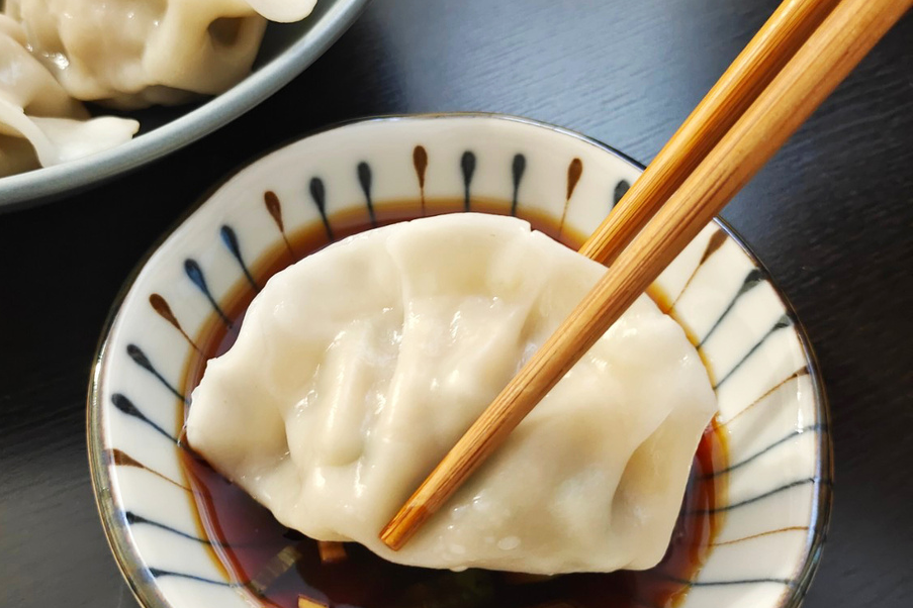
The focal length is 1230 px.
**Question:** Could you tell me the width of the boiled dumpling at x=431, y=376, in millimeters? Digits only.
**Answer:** 68

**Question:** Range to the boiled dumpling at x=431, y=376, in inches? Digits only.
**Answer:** 6.8

